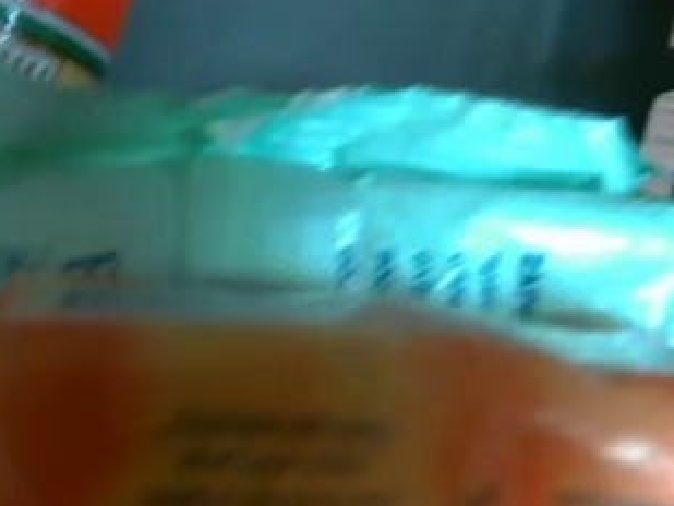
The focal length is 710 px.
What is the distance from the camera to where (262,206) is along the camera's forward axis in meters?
0.056

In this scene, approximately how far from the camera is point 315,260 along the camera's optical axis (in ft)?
0.183

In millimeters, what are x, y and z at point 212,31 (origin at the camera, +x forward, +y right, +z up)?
(158, -28, 49)

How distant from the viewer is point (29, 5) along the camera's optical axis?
0.118 m

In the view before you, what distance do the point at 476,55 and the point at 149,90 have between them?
0.249 ft

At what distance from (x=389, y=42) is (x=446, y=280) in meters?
0.121

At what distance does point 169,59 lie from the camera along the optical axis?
0.513 feet

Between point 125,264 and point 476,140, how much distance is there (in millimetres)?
32

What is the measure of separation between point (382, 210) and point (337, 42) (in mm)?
116

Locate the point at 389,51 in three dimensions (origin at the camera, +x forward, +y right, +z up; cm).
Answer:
(16.6, 1.2, 4.7)

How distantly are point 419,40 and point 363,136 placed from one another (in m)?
0.113

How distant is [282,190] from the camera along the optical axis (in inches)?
2.23

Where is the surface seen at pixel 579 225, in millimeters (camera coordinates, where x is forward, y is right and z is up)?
(59, 20, 2)

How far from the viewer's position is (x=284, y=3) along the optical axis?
161 millimetres

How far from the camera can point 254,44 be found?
0.160 metres

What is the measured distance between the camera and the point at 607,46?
0.172 m

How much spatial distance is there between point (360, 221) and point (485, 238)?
0.010m

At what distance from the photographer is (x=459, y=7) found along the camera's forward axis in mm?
168
